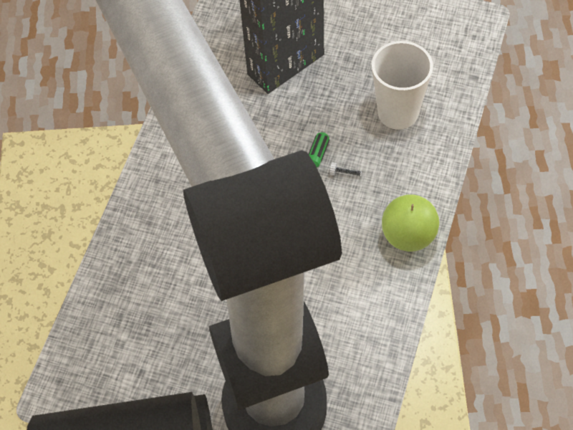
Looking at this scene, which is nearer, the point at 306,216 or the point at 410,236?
the point at 306,216

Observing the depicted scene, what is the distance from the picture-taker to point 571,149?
203.7 centimetres

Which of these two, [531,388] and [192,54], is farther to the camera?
[531,388]

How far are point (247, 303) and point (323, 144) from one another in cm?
49.1

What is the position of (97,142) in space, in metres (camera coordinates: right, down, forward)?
(-0.221, -0.085, 1.348)

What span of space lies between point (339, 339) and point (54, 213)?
1.166 feet

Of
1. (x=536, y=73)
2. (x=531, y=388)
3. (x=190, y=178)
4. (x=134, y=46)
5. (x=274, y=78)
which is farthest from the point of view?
(x=536, y=73)

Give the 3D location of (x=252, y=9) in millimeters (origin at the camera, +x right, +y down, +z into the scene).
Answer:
(-37, -224, 1255)

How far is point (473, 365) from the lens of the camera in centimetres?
184.1

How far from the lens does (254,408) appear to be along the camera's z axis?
110.1 cm

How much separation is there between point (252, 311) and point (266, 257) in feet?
0.384

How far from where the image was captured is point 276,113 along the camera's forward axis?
1.358 meters

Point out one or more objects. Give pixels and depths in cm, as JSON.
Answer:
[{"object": "cup", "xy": [402, 73], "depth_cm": 132.8}]

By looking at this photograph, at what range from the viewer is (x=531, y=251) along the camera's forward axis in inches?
76.33

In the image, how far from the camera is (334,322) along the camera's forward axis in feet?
4.009

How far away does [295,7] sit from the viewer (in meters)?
1.280

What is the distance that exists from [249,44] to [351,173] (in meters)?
0.190

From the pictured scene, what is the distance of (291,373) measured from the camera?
1.016 meters
